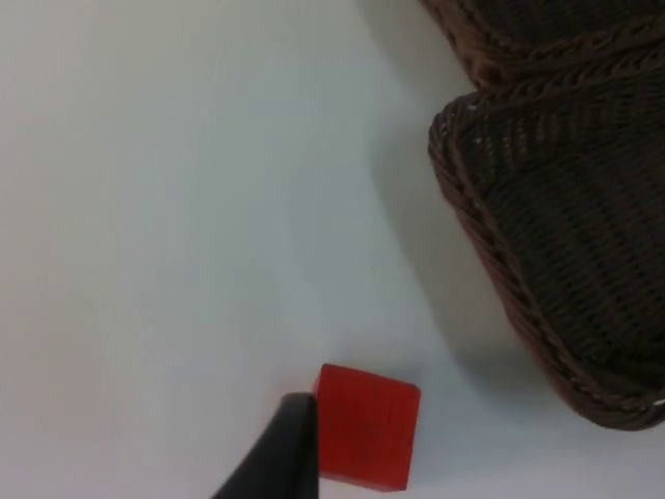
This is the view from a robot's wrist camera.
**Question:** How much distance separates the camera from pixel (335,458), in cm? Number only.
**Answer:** 28.9

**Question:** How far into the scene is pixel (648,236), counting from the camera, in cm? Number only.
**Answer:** 39.5

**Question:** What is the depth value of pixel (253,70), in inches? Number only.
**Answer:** 16.8

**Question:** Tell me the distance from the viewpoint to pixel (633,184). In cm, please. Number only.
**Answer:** 40.9

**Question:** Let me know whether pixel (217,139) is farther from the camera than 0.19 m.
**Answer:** yes

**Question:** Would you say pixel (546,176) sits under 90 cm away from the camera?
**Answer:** yes

